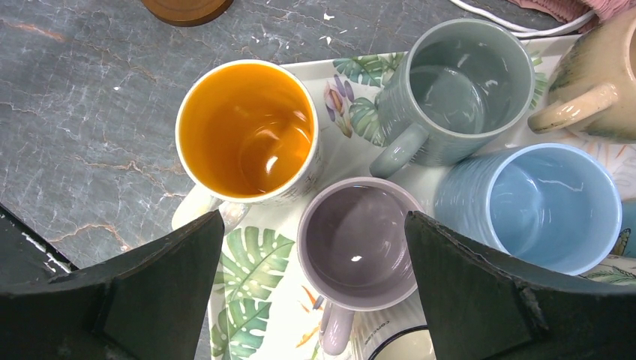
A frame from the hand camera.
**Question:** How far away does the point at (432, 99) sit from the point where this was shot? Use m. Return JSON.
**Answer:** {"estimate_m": 0.31}

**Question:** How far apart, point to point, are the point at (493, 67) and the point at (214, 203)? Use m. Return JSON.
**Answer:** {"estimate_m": 0.24}

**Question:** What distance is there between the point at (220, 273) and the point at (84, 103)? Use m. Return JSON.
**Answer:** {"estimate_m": 0.22}

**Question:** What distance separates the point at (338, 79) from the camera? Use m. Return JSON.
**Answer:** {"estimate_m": 0.32}

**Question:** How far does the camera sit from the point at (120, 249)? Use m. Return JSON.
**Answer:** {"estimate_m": 0.31}

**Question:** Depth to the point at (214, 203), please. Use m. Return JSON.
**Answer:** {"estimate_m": 0.20}

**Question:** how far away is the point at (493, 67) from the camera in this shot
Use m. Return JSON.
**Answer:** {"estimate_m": 0.26}

